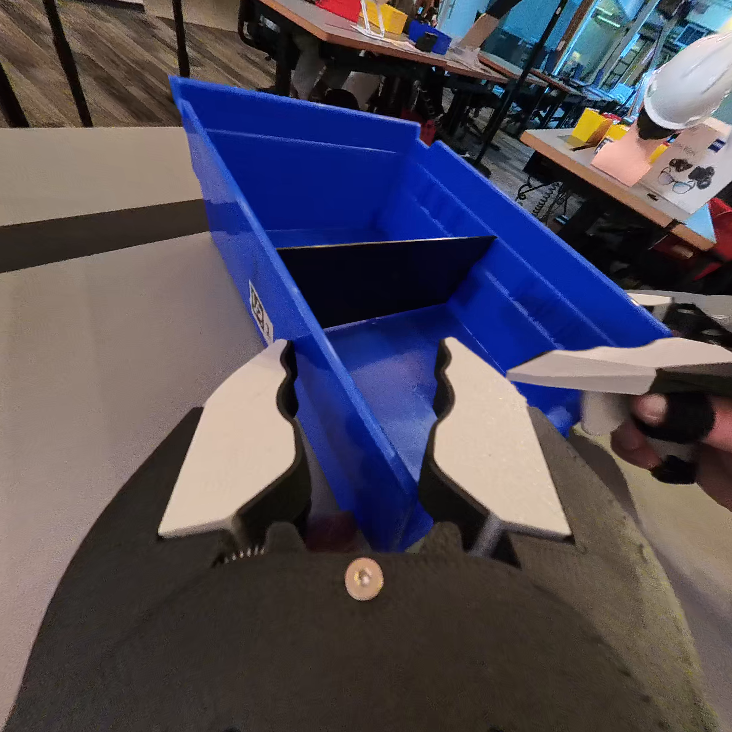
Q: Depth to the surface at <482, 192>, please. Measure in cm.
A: Approximately 25.6cm.
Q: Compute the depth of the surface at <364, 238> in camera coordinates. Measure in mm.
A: 332mm, roughly.
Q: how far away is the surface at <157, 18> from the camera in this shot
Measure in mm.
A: It's roughly 3089mm from the lens.
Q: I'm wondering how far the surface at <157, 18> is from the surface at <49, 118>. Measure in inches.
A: About 104.6in.
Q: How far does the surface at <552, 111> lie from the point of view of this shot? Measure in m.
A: It's 4.440m away.
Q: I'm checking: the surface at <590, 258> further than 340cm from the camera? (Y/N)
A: N
